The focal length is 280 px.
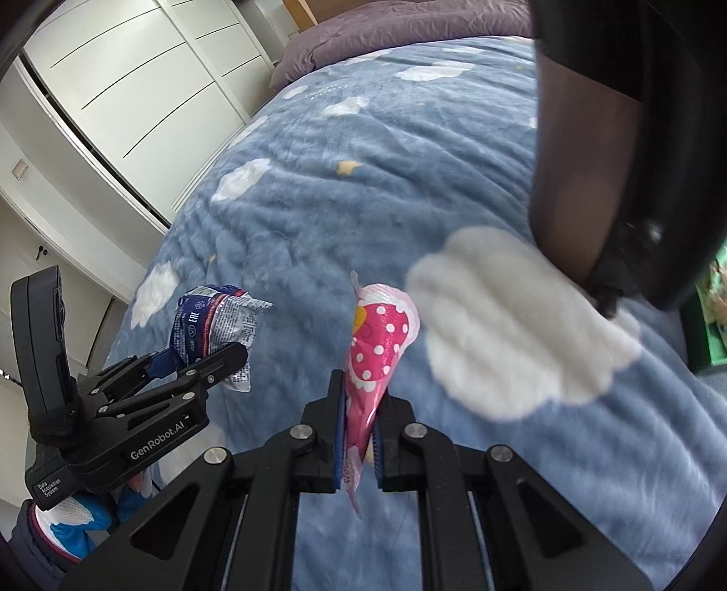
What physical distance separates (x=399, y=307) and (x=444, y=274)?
0.105m

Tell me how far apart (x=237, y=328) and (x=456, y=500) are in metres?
0.165

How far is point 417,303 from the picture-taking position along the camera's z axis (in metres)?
0.207

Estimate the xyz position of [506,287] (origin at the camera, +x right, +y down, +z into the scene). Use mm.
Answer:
(108, -12, 180)

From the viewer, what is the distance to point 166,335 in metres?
0.339

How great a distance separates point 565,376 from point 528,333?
4.0 centimetres

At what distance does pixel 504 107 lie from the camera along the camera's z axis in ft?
0.937

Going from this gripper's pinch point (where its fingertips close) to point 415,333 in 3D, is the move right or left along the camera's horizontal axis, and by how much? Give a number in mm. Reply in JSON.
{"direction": "right", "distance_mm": 25}

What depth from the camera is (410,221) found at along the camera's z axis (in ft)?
0.793

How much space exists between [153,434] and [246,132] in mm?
867

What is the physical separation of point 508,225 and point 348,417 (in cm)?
20.2

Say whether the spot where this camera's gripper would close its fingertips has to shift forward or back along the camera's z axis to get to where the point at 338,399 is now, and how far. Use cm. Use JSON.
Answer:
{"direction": "back", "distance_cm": 3.7}

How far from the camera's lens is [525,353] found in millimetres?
159

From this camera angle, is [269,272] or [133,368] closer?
[133,368]

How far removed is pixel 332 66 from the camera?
30.54 inches

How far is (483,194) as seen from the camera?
0.741 feet

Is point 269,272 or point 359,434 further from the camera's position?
point 269,272

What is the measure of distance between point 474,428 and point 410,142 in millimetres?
311

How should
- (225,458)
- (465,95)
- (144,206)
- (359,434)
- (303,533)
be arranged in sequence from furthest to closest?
(144,206) → (465,95) → (303,533) → (359,434) → (225,458)

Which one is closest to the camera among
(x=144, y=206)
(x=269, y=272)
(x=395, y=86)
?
(x=269, y=272)

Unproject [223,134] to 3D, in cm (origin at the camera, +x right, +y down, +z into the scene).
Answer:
(-61.8, -79.6, 102.7)

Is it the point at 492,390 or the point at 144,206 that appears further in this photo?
the point at 144,206

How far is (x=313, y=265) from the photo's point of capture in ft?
0.865

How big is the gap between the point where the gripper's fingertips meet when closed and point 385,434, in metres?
0.054

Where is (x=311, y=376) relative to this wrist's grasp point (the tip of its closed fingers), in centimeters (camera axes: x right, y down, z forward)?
(-3.5, 2.0, 8.5)

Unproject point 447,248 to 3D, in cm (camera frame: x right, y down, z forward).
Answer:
(7.5, -4.5, 21.4)

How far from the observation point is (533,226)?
0.197m
